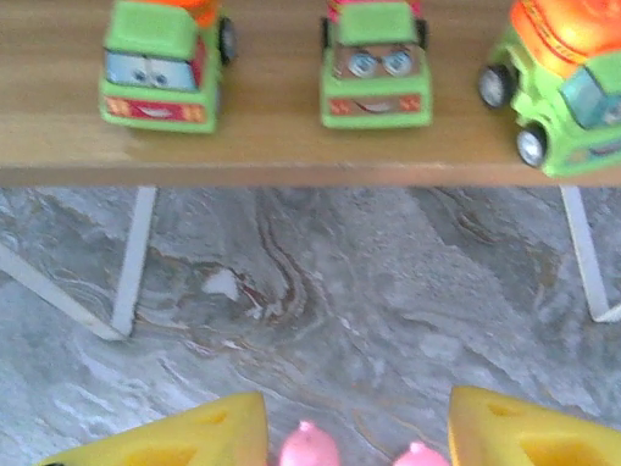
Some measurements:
Input: Taking x to grow rightward, would the offset dx = x_centre - x_object for the white shelf leg seen at (x=129, y=279) be negative or positive?
[A] negative
[B] positive
Output: B
Input: If two balls were rolled at equal speed straight from the camera, one to the orange-topped toy seen at (x=171, y=42) and one to the white shelf leg seen at (x=129, y=279), which object would be hit later, the orange-topped toy seen at (x=171, y=42) or the white shelf leg seen at (x=129, y=279)?
[A] the white shelf leg
[B] the orange-topped toy
Output: A
Input: If the white shelf leg seen at (x=129, y=279) slid a bit leftward in the camera's view, would the room between it and the gripper become larger or smaller?
[A] larger
[B] smaller
Output: A
Input: Suppose a robot must pull the orange-topped toy seen at (x=171, y=42), not push it, so it ends up further off-centre in the image. Which side of the orange-topped toy seen at (x=171, y=42) should the gripper hold, right or left?
[A] left
[B] right
Output: A
